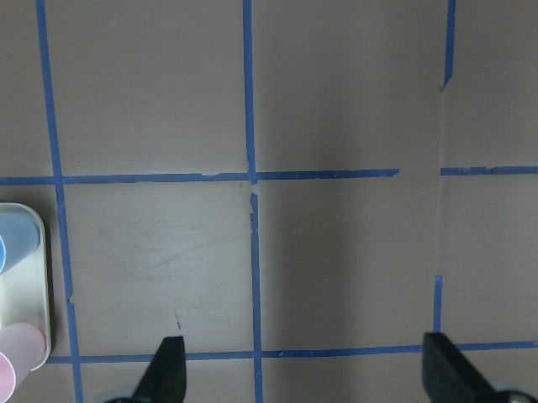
tool tip to the blue cup seen at (19, 231) along axis	0.29 m
L/R of the blue cup seen at (19, 231) w.r.t. gripper	left
